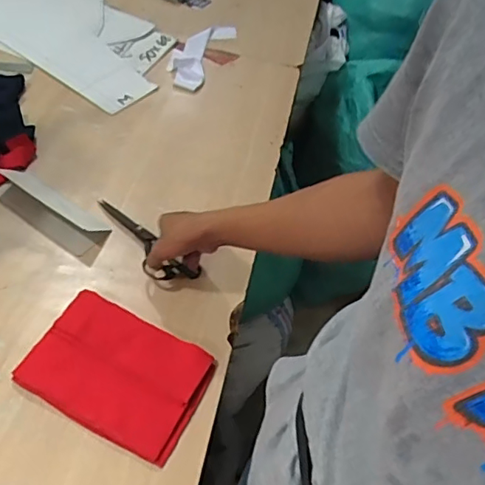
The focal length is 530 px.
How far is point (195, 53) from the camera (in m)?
1.206
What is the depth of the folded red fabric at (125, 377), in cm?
69.0
